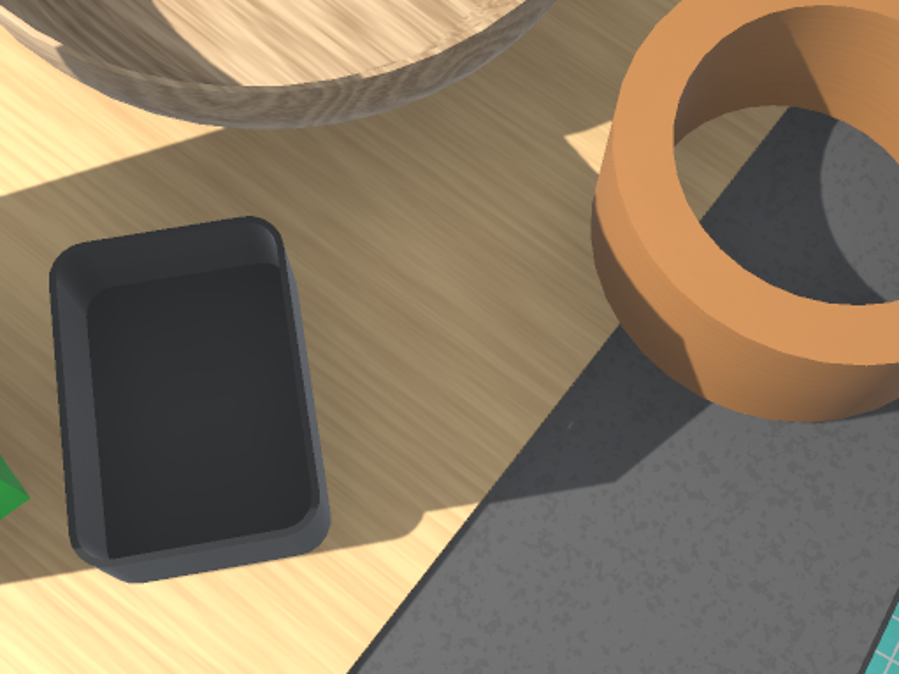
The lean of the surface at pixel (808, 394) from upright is 0 degrees.
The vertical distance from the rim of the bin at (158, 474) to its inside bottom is 26 mm.
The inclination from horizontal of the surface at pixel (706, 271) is 0 degrees.
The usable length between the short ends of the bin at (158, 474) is 75 mm.
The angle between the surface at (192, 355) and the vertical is 90 degrees.
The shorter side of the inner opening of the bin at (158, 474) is 53 mm.
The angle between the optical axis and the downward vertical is 19 degrees.
